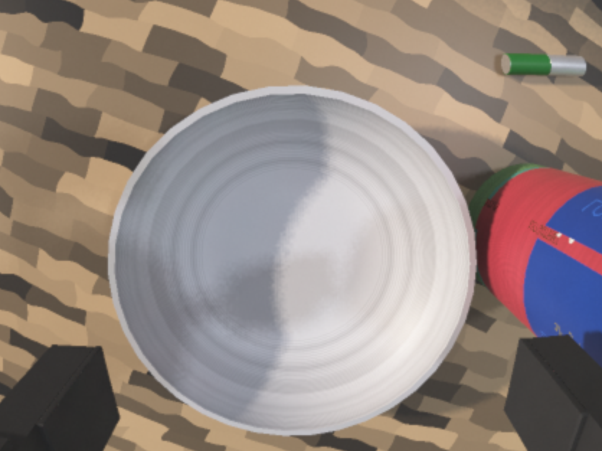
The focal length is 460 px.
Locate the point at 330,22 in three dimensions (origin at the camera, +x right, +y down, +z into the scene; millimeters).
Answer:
(13, -91, 190)

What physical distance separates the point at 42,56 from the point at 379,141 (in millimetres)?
165

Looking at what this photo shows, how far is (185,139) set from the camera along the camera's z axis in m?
0.17

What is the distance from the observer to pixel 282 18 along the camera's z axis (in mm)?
190

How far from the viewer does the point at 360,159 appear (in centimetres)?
19.3

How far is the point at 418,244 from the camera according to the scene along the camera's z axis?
7.91 inches

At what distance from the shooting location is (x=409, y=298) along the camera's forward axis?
0.680 feet

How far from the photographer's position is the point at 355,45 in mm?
193

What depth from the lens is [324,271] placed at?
21.3 centimetres

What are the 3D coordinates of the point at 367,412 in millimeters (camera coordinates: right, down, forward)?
(31, 86, 196)

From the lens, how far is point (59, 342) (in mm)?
224

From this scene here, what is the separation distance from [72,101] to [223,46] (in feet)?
0.25

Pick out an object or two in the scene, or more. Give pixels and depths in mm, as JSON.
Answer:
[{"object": "bowl", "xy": [291, 260], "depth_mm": 211}, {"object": "battery", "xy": [543, 65], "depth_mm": 185}]
